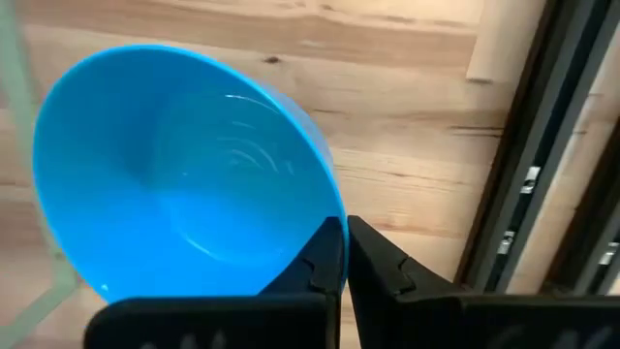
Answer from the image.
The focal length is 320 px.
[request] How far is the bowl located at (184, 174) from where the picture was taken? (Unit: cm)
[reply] 15.2 centimeters
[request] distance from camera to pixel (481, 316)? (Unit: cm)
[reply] 3.5 centimeters
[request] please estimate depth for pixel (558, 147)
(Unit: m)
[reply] 0.146 meters
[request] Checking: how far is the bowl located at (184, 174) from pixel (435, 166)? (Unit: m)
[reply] 0.132 meters
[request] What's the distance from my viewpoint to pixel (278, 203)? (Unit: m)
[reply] 0.154 meters
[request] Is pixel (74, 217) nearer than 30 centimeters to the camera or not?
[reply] yep
